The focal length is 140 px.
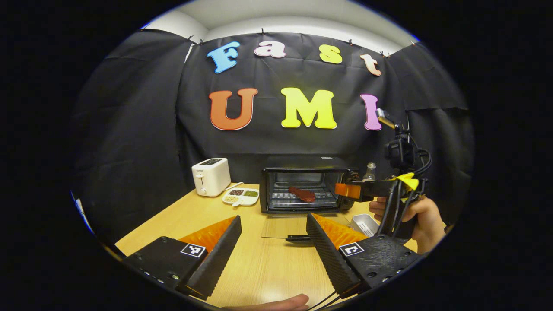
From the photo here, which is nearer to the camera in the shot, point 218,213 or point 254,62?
point 218,213

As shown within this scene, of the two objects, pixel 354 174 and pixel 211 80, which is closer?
pixel 354 174

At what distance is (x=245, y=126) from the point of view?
2.644ft

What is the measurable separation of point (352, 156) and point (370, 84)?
657 mm

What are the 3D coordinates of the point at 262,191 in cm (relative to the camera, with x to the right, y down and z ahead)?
(-4.1, 12.7, 45.2)

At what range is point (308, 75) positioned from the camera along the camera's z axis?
0.750 metres

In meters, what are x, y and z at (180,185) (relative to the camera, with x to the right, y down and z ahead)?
(-0.666, 0.222, 0.794)

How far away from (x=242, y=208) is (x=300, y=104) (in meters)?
0.720

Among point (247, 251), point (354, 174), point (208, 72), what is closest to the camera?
point (247, 251)

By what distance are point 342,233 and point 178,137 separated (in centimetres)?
101.7

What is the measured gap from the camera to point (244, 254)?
27.1cm

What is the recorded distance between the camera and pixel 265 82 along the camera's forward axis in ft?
2.514

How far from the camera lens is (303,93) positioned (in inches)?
30.54

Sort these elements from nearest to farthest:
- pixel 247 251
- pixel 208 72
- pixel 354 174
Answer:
pixel 247 251, pixel 354 174, pixel 208 72

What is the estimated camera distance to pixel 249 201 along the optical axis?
1.786ft

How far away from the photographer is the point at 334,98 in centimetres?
76.9

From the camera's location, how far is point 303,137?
0.804m

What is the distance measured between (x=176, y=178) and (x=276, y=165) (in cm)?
75.2

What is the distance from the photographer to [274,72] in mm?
755

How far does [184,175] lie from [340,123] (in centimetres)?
114.0

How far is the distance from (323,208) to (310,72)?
0.915 metres

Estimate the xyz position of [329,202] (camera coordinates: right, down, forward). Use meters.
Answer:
(0.207, 0.188, 0.466)
